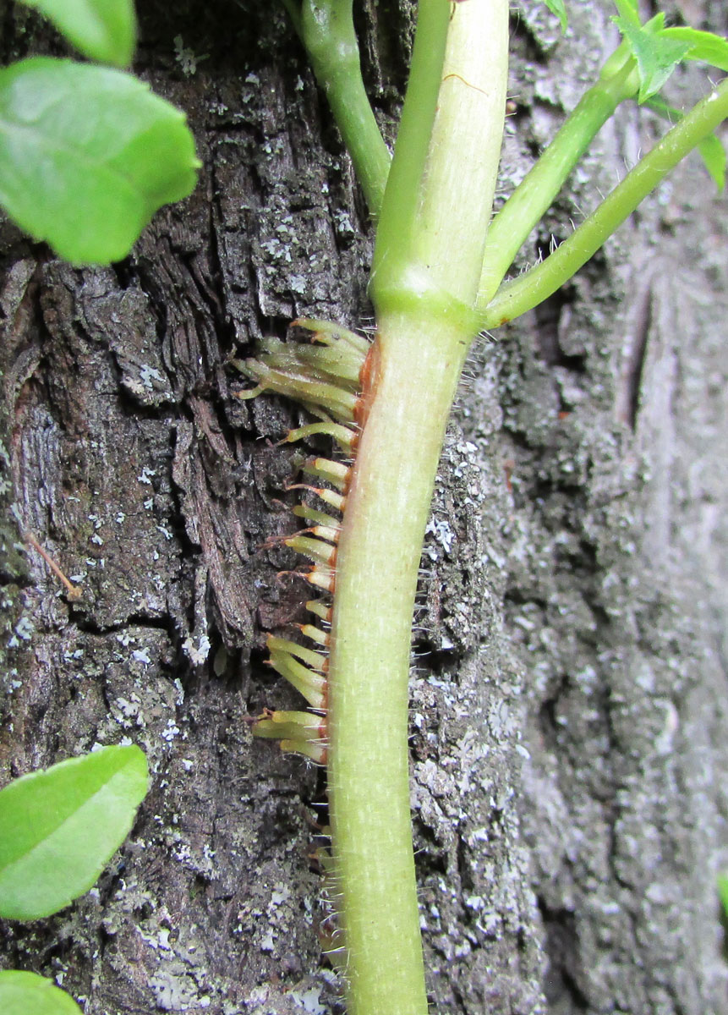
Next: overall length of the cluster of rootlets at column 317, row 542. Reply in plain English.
Best guess, 0.9 in.
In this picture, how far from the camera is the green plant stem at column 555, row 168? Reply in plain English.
2.5 in, roughly.
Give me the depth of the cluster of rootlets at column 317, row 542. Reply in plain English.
About 2.3 in.
